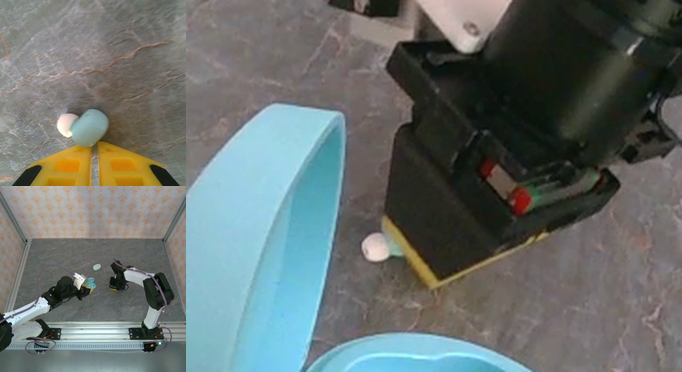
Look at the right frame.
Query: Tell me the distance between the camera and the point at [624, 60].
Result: Around 8.6 inches
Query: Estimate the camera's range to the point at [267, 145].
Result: Around 2.9 inches
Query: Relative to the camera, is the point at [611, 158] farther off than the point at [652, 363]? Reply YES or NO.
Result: NO
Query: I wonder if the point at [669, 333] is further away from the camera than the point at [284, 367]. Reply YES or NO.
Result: YES
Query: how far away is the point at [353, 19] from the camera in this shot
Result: Around 11.4 inches
